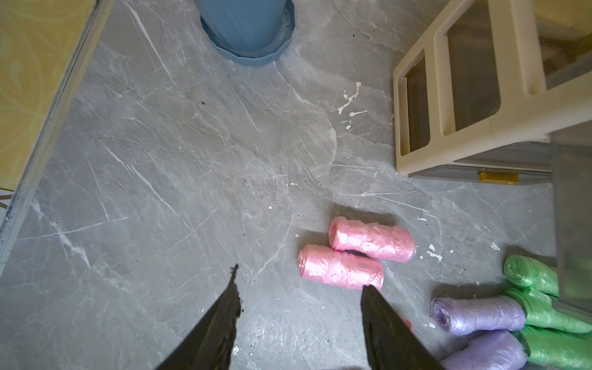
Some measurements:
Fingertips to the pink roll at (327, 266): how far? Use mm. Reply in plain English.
Straight-line range from the fingertips to the pink roll at (327, 266): 155 mm.
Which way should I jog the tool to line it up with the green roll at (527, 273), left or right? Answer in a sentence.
To line up with the green roll at (527, 273), the gripper must shift right.
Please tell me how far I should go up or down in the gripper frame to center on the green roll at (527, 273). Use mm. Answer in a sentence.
For the arm to point straight at the green roll at (527, 273), its up/down shift in gripper coordinates is 138 mm down.
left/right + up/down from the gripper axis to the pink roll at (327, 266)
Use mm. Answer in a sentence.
To center the pink roll at (327, 266) on the tool axis, the gripper moves 35 mm right and 104 mm down.
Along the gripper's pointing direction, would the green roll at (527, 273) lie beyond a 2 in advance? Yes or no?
Yes.
